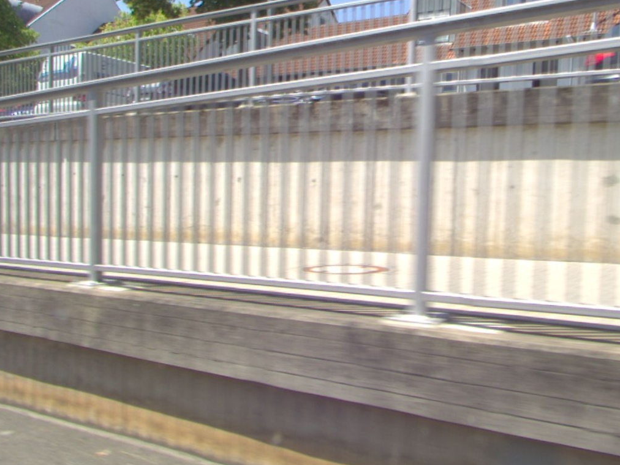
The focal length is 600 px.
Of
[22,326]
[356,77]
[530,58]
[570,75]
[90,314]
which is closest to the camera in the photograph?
[530,58]

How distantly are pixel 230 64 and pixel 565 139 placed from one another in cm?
370

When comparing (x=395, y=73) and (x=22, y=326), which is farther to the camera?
(x=22, y=326)

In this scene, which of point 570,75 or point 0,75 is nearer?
point 570,75

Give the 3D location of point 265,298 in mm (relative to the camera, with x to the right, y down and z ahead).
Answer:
(-255, 378, 3651)

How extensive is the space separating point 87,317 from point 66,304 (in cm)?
22

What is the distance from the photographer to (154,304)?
3.54 meters

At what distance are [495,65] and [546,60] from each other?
214 mm

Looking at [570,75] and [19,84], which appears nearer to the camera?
[570,75]

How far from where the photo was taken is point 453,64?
2.53 metres

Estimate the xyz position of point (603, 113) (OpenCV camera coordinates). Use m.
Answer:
(2.69, -1.05, 5.27)

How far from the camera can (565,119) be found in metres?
5.52

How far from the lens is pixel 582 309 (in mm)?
3157

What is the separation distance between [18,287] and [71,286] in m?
0.57

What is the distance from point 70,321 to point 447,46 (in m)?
2.88

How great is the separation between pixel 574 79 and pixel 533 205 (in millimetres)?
1232

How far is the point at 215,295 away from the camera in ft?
12.1

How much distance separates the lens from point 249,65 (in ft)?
10.6

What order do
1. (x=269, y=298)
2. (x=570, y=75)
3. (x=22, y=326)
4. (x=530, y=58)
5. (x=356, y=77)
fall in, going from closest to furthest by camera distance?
(x=530, y=58), (x=356, y=77), (x=269, y=298), (x=22, y=326), (x=570, y=75)

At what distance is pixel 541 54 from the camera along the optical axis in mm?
2295

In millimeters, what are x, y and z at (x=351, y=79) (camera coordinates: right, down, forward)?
(207, -699, 2851)

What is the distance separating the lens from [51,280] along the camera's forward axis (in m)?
4.58

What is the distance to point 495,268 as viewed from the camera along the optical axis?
5.37 metres
